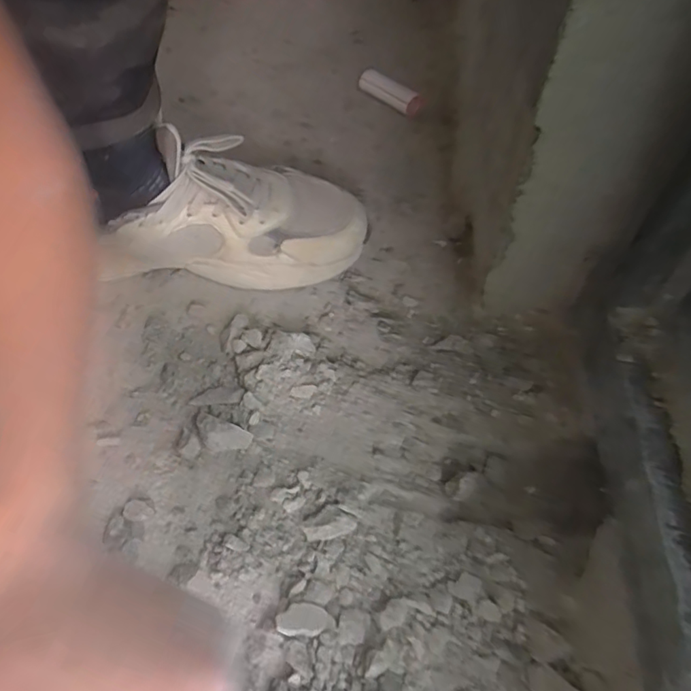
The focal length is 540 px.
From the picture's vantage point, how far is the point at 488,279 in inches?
15.62

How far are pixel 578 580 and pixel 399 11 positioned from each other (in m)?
0.747

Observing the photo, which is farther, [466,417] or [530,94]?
[466,417]

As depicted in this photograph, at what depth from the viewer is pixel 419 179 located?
1.734ft

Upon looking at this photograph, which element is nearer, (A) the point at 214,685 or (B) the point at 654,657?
(A) the point at 214,685

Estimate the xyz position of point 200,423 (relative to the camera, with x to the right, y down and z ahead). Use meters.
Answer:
(-0.102, 0.052, 0.372)

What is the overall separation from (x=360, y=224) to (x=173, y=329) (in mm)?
176

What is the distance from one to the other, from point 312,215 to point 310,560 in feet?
0.812

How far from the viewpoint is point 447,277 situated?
0.465 m

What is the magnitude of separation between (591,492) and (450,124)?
0.390 m

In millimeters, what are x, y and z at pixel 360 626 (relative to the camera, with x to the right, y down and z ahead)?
(5, 151, 316)

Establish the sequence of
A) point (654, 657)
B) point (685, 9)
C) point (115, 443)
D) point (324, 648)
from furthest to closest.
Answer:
point (115, 443) → point (324, 648) → point (654, 657) → point (685, 9)

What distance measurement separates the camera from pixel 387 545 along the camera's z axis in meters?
0.342

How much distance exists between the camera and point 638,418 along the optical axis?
309mm

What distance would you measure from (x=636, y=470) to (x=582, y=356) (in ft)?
0.318

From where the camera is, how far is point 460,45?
0.646 metres

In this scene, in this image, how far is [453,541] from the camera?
0.349 m

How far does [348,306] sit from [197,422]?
15.2 cm

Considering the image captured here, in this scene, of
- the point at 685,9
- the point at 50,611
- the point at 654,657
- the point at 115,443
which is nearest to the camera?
the point at 50,611

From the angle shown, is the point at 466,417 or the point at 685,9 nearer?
the point at 685,9

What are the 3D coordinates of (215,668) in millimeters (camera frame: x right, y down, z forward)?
(-44, 105, 185)

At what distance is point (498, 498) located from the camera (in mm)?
382

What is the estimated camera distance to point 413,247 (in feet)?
1.588
